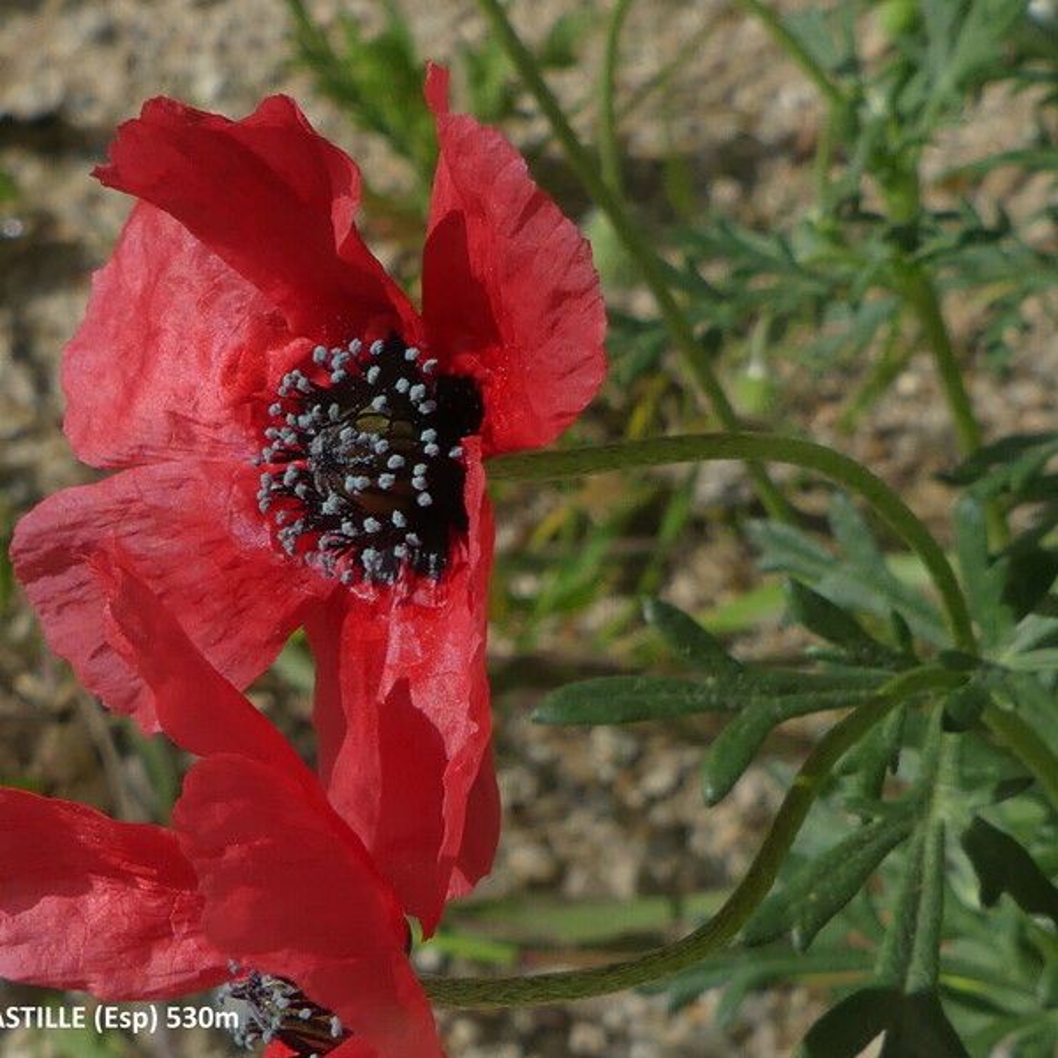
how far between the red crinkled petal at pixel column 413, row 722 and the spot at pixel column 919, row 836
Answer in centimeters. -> About 3.0 centimeters, straight-line.
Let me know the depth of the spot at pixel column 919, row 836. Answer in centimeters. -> I'd say 15.5 centimeters.
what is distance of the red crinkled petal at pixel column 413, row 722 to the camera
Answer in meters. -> Somewhere near 0.150 meters.
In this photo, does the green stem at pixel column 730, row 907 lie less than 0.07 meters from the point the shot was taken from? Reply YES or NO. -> NO
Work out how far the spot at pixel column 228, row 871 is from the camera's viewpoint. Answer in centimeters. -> Maybe 13.1 centimeters.
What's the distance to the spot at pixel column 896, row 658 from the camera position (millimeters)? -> That's 159 millimeters.
